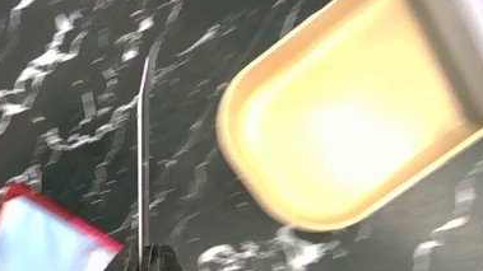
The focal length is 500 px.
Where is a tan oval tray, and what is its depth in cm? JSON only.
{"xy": [323, 141], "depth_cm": 29.7}
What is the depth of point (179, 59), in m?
0.330
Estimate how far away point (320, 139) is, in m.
0.298
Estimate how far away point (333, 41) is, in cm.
29.7
